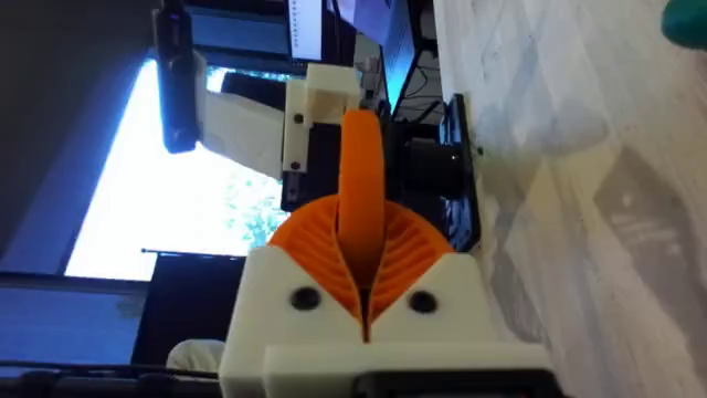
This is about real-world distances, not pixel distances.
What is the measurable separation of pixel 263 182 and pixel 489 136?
231.6 cm

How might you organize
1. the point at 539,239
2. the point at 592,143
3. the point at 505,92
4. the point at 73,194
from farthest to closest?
the point at 73,194, the point at 505,92, the point at 539,239, the point at 592,143

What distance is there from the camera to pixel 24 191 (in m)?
2.271

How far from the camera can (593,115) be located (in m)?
0.247

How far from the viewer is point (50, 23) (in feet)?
9.260

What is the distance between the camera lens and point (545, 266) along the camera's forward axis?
28.8cm

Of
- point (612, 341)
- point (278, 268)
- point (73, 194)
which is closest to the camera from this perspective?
point (278, 268)

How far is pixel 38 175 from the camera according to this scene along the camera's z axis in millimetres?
2329

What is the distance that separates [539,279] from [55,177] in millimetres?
2789

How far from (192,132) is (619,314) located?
0.347 m

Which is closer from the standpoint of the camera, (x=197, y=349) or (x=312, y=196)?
(x=312, y=196)

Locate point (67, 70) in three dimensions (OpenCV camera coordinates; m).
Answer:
(-1.933, -0.816, 2.685)

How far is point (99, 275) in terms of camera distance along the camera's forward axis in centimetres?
215.0

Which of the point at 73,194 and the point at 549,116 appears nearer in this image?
the point at 549,116

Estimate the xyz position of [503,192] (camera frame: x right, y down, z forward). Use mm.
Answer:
(131, 0, 366)

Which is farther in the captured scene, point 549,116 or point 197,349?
point 197,349

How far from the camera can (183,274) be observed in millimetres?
1841

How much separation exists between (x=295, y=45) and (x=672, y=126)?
2.162 metres

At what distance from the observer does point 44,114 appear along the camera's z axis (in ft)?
8.237

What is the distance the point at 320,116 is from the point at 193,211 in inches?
92.79

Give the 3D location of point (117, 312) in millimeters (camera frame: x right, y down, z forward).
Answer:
(-1216, 606, 2039)

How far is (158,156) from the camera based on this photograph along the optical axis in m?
2.555

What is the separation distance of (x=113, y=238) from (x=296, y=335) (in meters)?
2.560
